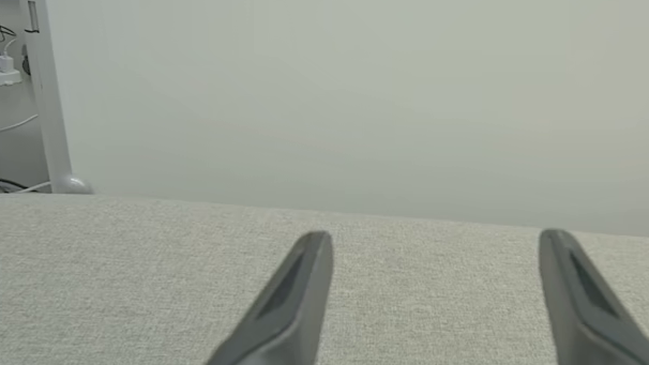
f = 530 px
[request] 10 in: is the spot at pixel (x=395, y=41) farther than that from the camera? Answer yes or no.
[reply] Yes.
[request] In this picture, how far from the camera is the spot at pixel (x=464, y=65)? Report lengths in inches.
[reply] 24.1 in.
[request] I want to know how far the spot at pixel (x=134, y=97) is from the camera. Report lengths in inches.
[reply] 26.5 in.
[request] Which sits in front relative to the camera, the spot at pixel (x=511, y=45) or the spot at pixel (x=493, y=207)?
[reply] The spot at pixel (x=511, y=45).
[request] What's the depth to the spot at pixel (x=217, y=93)? Report lengths in inches.
[reply] 25.9 in.
[request] If I'm looking through this camera, how far away is the spot at pixel (x=179, y=57)? Report lengths in inches.
[reply] 25.3 in.
